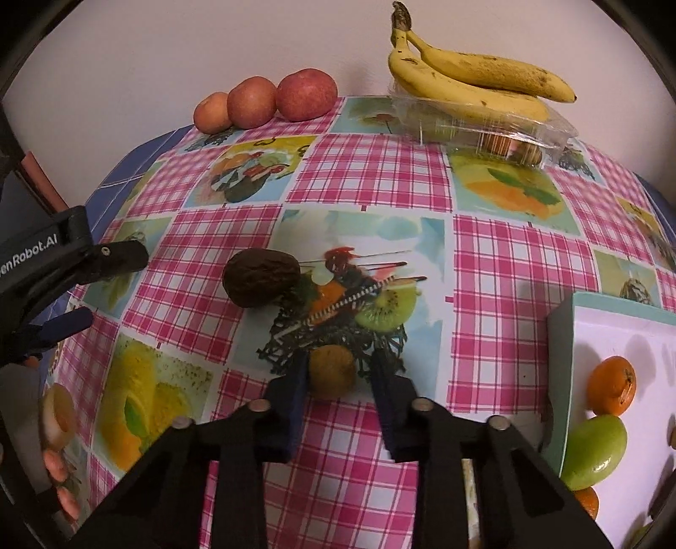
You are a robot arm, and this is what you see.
Question: Determine the physical width of the wrinkled dark brown date.
Answer: Maybe 1.6 in.

Question: Is the container at (524, 142) or the wrinkled dark brown date the nearer one?
Answer: The wrinkled dark brown date is nearer.

Question: Please tell me the depth of the small round tan fruit at (210, 117) as seen from the camera.
Answer: It's about 11.3 in away.

